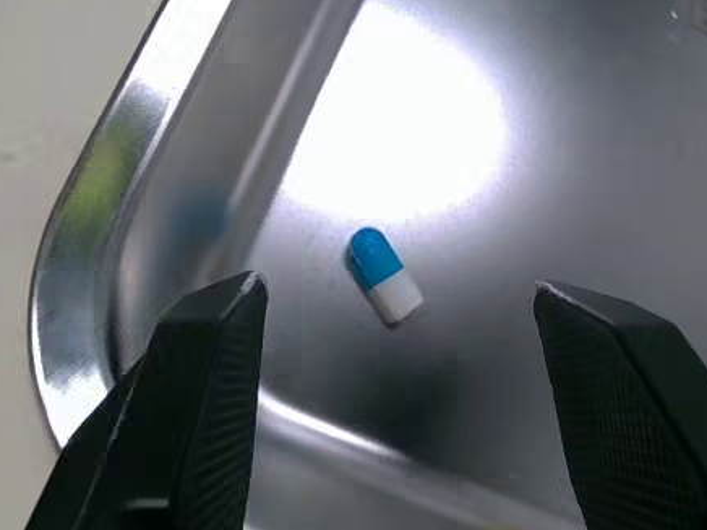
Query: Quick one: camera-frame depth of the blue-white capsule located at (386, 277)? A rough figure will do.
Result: It's 12 cm away.
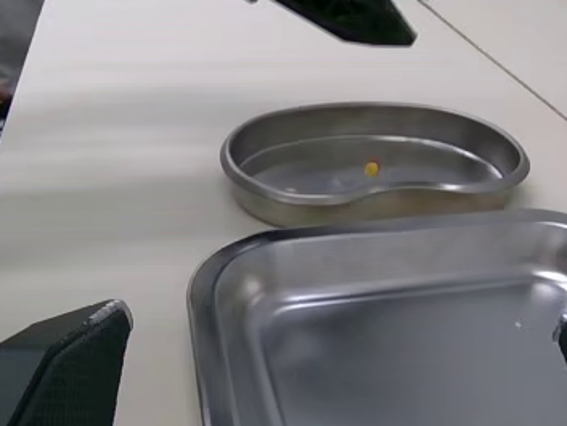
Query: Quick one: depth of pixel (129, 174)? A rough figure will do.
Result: It's 38 cm away.
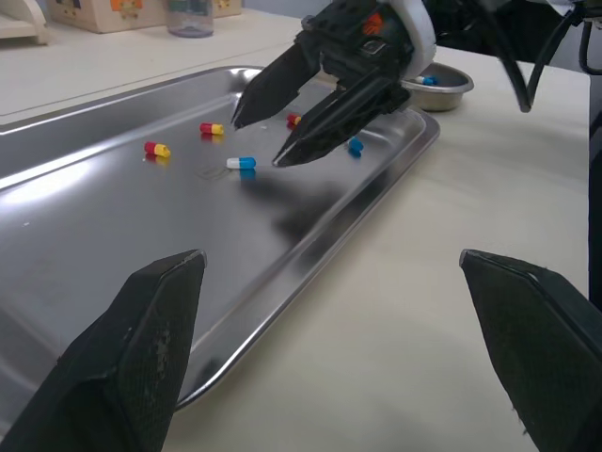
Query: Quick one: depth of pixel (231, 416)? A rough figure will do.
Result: It's 11 cm away.
